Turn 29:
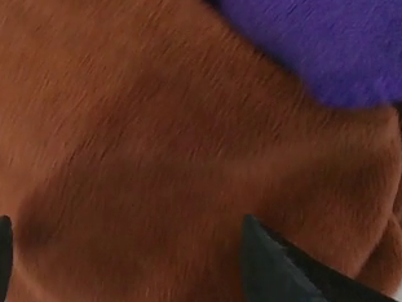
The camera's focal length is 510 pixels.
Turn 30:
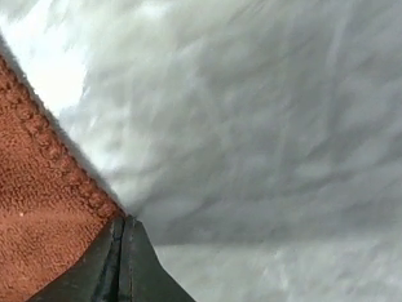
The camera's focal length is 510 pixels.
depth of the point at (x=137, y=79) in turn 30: 12.8cm
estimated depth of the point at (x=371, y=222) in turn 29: 14.8cm
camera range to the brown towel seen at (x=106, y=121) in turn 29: 13.6cm
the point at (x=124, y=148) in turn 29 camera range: 13.9cm
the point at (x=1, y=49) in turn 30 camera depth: 12.3cm
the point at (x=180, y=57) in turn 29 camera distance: 12.9cm
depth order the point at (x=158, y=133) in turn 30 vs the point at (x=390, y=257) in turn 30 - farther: the point at (x=390, y=257) in turn 30
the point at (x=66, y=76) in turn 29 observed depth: 13.3cm
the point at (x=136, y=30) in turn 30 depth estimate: 12.2cm
